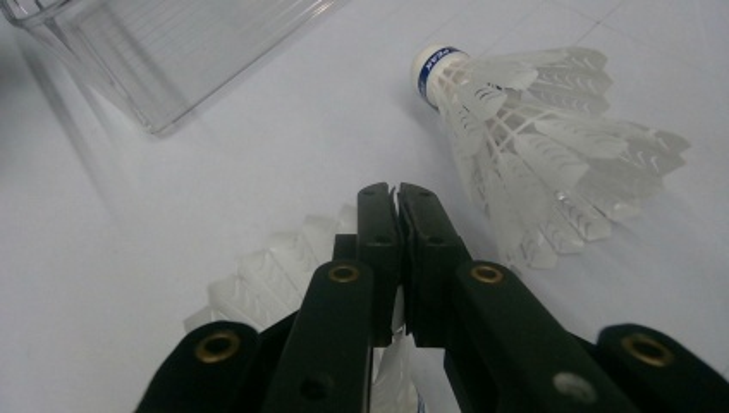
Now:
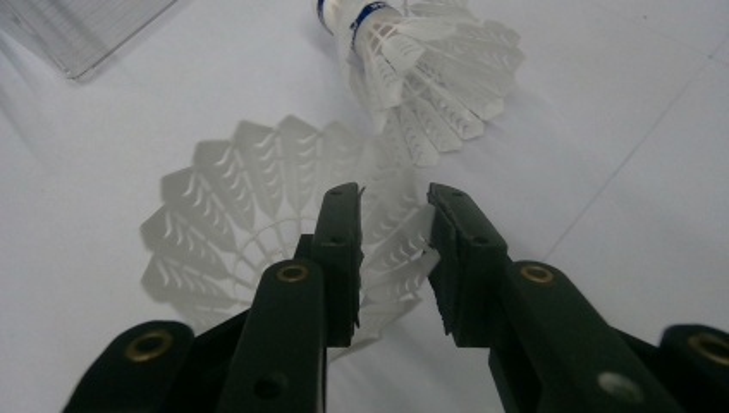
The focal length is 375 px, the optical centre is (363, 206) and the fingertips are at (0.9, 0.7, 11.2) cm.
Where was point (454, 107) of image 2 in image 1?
[575, 201]
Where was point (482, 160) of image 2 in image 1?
[607, 265]
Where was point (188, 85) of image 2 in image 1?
[270, 147]
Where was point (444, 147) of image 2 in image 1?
[563, 246]
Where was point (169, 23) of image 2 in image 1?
[252, 78]
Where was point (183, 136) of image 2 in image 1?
[262, 205]
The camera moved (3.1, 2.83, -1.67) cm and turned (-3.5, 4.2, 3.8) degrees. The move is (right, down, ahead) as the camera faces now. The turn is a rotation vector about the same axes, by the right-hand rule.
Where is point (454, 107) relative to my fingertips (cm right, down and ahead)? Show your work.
Match in image 1: (575, 201)
Lens distortion: small
With the camera's turn undone = (575, 201) rotated by (3.5, -4.2, -3.8) degrees = (539, 166)
Disparity in x = 539 - 454 = 85 px
Pixels from centre = 539 - 363 = 176 px
Depth = (focal length × move right - pixels from centre × move ahead) / disparity = (375 × 3.1 - 176 × (-1.67)) / 85 = (1162.5 - (-293.92)) / 85 = 1456.42 / 85 = 17.1 cm
Right of the camera = (x - centre x) × depth / focal length = (454 - 363) × 17.1 / 375 = 4.1 cm
Down from the camera = (y - centre y) × depth / focal length = (107 - 206) × 17.1 / 375 = -4.5 cm
From the fingertips = (right, down, depth) - fingertips = (4.1, -4.5, 17.1) - (0.9, 0.7, 11.2) = (3.2, -5.2, 5.9) cm
Between the fingers? no
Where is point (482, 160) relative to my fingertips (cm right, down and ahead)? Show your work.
Match in image 1: (607, 265)
Lens distortion: small
With the camera's turn undone = (607, 265) rotated by (3.5, -4.2, -3.8) degrees = (571, 225)
Disparity in x = 571 - 482 = 89 px
Pixels from centre = 571 - 363 = 208 px
Depth = (focal length × move right - pixels from centre × move ahead) / disparity = (375 × 3.1 - 208 × (-1.67)) / 89 = (1162.5 - (-347.36)) / 89 = 1509.86 / 89 = 17.0 cm
Right of the camera = (x - centre x) × depth / focal length = (482 - 363) × 17.0 / 375 = 5.4 cm
Down from the camera = (y - centre y) × depth / focal length = (160 - 206) × 17.0 / 375 = -2.1 cm
From the fingertips = (right, down, depth) - fingertips = (5.4, -2.1, 17.0) - (0.9, 0.7, 11.2) = (4.5, -2.8, 5.8) cm
Between the fingers? no
